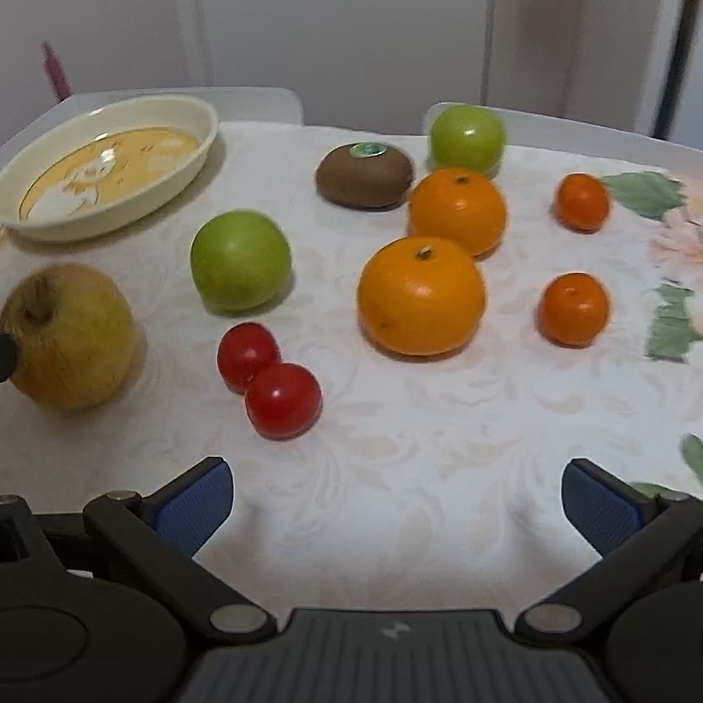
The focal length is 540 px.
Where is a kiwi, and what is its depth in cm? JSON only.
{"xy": [364, 176], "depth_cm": 33.0}
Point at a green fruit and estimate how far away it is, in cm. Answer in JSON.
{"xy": [241, 257], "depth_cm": 25.7}
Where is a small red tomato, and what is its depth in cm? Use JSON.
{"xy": [285, 396], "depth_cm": 22.0}
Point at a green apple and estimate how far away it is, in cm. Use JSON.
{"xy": [468, 137], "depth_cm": 34.5}
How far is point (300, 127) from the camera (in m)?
0.426
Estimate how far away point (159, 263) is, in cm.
31.6
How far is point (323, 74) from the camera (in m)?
1.265
